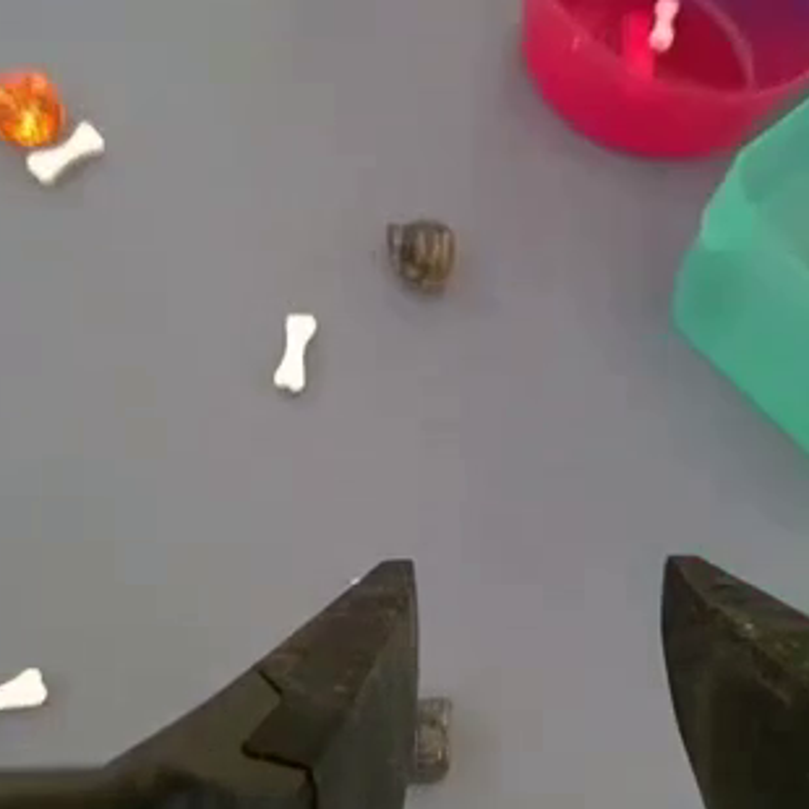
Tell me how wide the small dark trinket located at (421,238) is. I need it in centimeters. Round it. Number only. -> 2
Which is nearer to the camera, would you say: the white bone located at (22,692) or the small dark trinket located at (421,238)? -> white bone
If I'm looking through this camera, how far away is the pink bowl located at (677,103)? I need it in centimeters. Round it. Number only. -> 28
